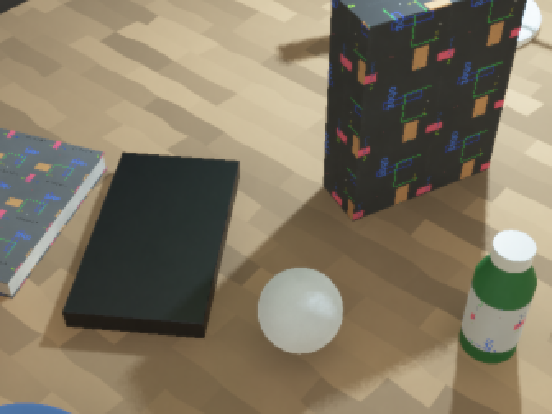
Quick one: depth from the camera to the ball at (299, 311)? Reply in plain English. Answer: The ball at (299, 311) has a depth from the camera of 626 millimeters.
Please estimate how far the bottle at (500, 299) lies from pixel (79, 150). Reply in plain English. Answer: A straight line from the bottle at (500, 299) to pixel (79, 150) would be 427 millimeters long.
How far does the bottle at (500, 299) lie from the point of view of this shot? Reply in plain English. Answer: The depth of the bottle at (500, 299) is 609 millimeters.
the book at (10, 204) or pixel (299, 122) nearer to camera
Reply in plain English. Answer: In the comparison between the book at (10, 204) and pixel (299, 122), the closer to the camera is the book at (10, 204).
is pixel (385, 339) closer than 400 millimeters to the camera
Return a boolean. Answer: false
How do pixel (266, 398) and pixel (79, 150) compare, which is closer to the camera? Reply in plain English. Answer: Between pixel (266, 398) and pixel (79, 150), the one that comes first in depth is pixel (266, 398).
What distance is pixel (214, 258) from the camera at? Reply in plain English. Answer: The distance from the camera to pixel (214, 258) comes out to 717 millimeters.
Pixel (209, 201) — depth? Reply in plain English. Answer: From the look of it, pixel (209, 201) is 767 millimeters from the camera.
